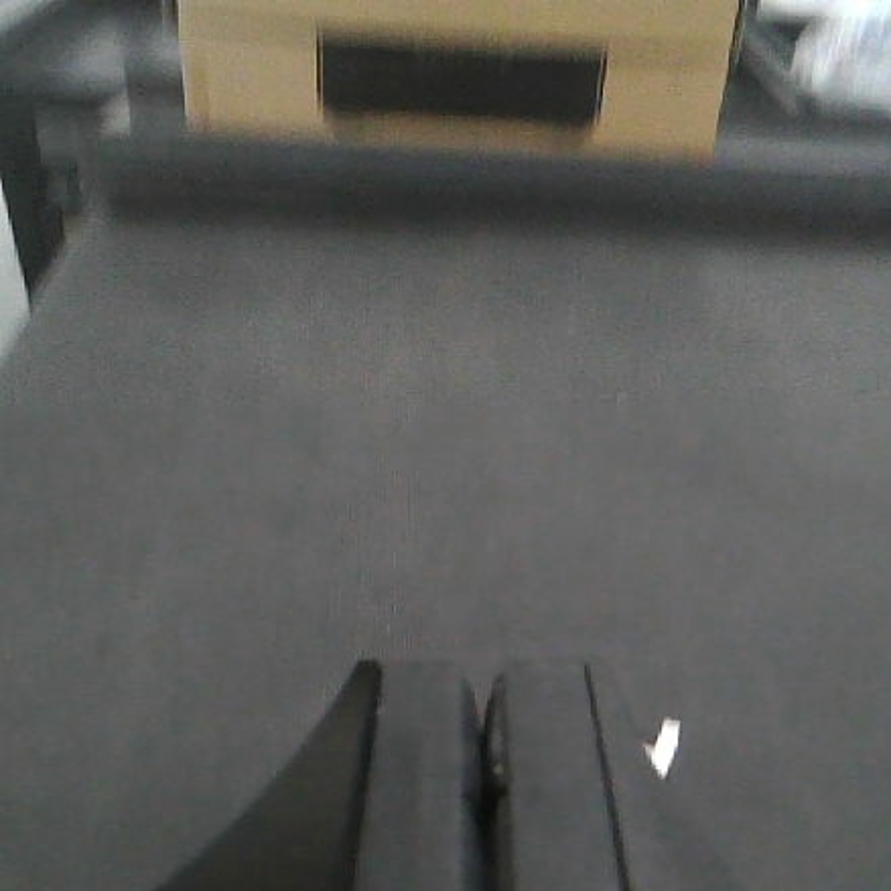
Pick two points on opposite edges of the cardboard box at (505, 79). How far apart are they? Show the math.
True size ~ 45.8 cm
Opposite edges: (185, 79), (725, 79)
Size in pixels = 725 - 185 = 540 px
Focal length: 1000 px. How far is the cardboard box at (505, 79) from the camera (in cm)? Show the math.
Depth = focal length * true size / size in pixels = 1000 * 45.8 / 540 = 84.8 cm
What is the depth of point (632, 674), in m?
0.504
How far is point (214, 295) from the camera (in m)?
0.785
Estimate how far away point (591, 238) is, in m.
0.910
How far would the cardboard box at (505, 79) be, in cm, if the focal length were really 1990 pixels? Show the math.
Depth = focal length * true size / size in pixels = 1990 * 45.8 / 540 = 168.8 cm
